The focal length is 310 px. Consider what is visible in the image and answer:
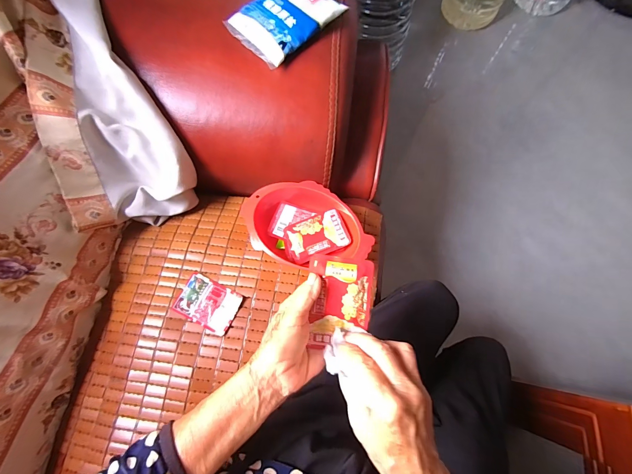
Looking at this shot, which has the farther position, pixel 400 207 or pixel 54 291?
pixel 400 207

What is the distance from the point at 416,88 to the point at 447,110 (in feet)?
0.638

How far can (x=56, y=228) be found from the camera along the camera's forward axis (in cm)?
47.2

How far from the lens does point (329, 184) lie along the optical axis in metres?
0.547

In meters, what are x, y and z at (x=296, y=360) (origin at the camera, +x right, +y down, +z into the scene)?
(-0.018, 0.118, 0.295)

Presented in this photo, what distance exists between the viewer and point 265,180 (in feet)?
1.840

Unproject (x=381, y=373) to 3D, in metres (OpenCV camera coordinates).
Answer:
(0.058, 0.121, 0.274)

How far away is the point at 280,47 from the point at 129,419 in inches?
23.97

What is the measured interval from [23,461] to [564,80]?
2.166 metres

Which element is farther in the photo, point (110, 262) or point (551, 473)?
point (551, 473)

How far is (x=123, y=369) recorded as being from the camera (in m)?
0.488

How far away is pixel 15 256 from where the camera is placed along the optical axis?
0.415 metres

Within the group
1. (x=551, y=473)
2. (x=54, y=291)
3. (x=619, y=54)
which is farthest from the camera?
(x=619, y=54)

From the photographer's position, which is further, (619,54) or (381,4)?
(619,54)

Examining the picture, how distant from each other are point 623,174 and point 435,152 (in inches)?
31.66

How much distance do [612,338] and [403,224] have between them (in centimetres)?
66.9

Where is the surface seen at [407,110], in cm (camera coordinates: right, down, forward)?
(48.7, -67.0, 164.2)

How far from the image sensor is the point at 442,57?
1.408 m

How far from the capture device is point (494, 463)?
1.282ft

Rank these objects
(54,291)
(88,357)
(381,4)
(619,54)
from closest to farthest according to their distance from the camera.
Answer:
1. (54,291)
2. (88,357)
3. (381,4)
4. (619,54)

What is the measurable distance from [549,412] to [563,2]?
1.593 metres

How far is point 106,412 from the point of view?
1.552 ft

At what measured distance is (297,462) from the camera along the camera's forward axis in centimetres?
32.1
